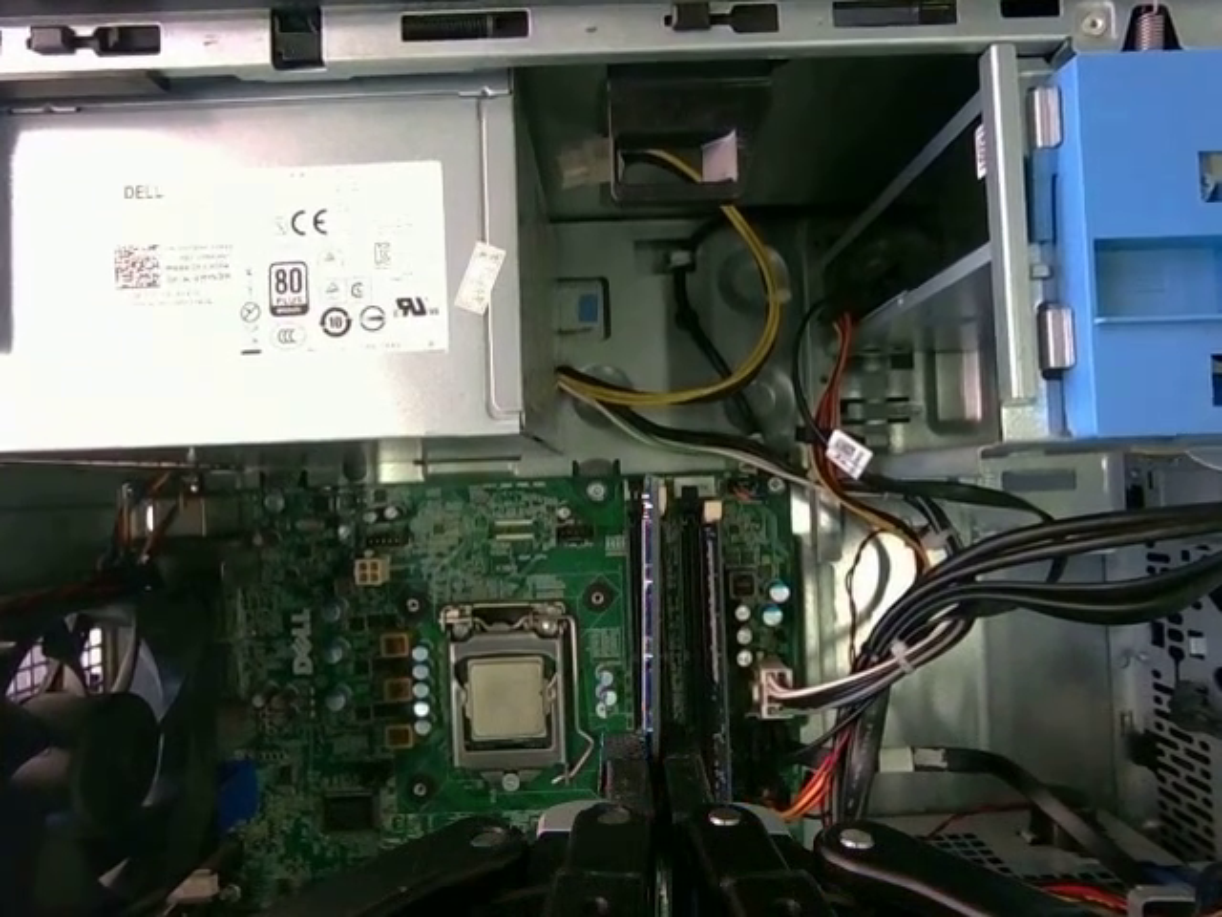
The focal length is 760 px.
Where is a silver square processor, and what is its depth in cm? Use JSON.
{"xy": [506, 705], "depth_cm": 30.0}
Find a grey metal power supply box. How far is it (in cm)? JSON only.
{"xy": [256, 262], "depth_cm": 16.8}
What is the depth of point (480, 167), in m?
0.168
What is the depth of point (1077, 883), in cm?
25.9
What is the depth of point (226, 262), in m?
0.168
